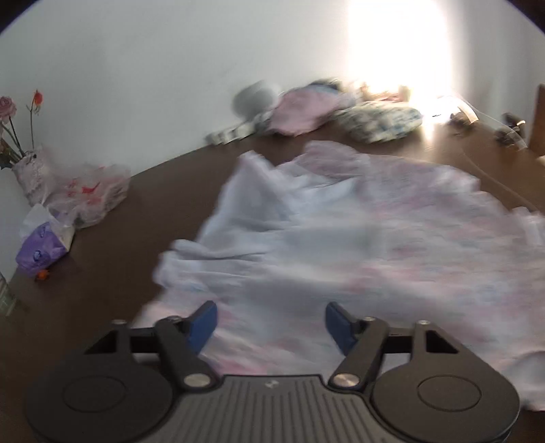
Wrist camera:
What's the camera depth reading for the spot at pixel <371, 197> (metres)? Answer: about 0.296 meters
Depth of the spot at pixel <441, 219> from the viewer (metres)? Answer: about 0.251 meters
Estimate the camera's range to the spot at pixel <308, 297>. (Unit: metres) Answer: about 0.209 meters
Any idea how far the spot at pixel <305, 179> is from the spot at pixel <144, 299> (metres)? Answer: about 0.257 meters
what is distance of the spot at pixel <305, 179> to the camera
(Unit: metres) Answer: about 0.335 meters
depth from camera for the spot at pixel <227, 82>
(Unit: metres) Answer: about 0.529 meters
